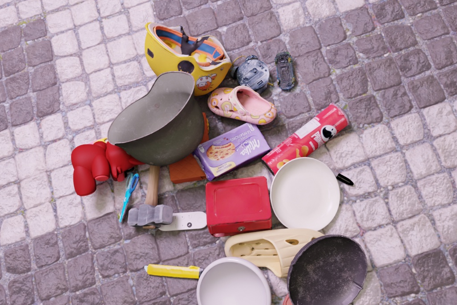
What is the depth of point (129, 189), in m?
1.052
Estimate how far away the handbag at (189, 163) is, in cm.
107.3
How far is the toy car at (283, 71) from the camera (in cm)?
110.9
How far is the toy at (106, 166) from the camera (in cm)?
106.2
